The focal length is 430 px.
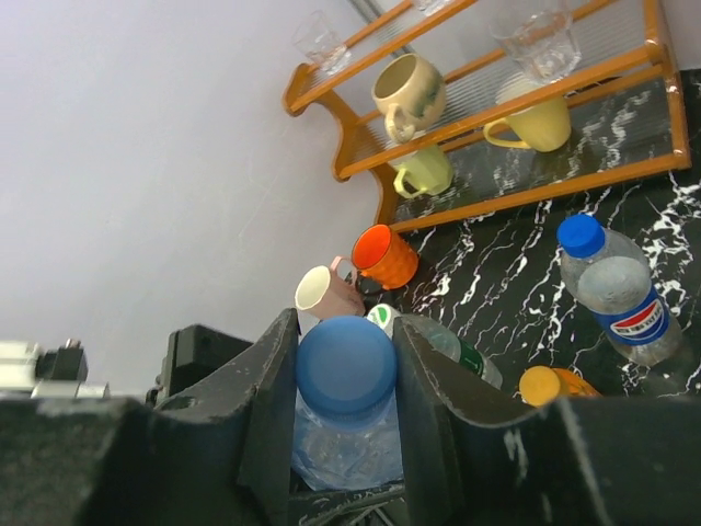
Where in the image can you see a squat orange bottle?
(549, 386)

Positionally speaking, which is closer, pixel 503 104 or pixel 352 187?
pixel 503 104

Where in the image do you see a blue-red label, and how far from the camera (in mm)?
(640, 321), 372 mm

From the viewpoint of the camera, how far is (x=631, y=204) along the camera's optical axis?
0.547 m

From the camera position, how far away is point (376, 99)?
0.627m

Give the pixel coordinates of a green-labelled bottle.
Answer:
(443,341)

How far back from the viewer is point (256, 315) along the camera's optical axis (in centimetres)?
85.5

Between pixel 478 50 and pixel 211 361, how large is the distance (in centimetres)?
76.3

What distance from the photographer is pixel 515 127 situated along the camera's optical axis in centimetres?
63.6

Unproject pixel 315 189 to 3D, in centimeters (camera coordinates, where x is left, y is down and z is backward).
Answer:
(7.7, -15.7, -85.6)

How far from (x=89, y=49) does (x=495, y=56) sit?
1.929 ft

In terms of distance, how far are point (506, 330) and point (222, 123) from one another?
22.19 inches

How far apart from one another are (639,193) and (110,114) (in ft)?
2.469

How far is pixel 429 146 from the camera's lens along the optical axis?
705 mm

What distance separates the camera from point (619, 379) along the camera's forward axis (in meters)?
0.463

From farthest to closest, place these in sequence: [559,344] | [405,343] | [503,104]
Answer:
[503,104], [559,344], [405,343]

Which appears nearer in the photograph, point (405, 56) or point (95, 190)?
point (405, 56)

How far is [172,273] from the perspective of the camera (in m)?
0.748

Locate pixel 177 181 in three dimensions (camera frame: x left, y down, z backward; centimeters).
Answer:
(29.6, -14.4, -71.5)

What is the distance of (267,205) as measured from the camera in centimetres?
81.1
